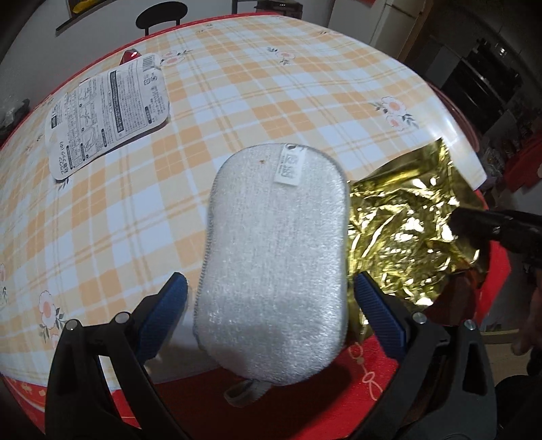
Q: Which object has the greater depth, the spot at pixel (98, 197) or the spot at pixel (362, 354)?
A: The spot at pixel (98, 197)
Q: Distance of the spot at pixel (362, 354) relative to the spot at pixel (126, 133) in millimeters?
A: 283 mm
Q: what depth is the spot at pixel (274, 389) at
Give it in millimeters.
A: 105 mm
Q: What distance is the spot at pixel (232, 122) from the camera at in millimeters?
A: 181 mm
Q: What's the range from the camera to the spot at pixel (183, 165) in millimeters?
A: 160 mm
